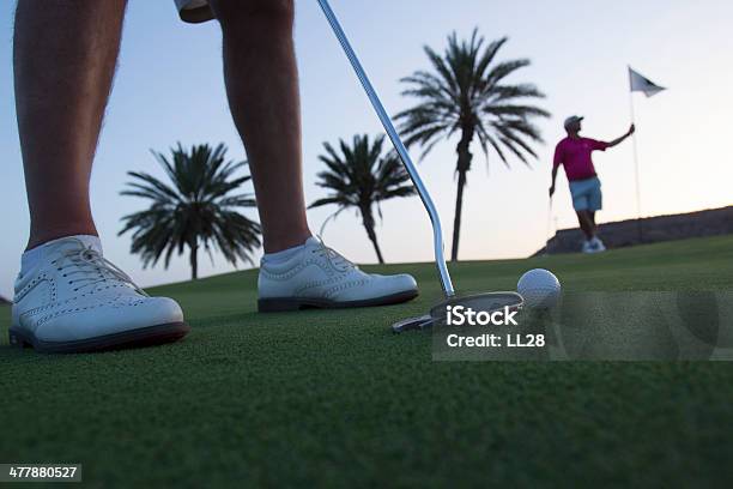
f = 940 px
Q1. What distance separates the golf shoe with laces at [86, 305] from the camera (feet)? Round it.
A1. around 4 ft

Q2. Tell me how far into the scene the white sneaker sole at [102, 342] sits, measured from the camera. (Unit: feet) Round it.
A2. around 4 ft

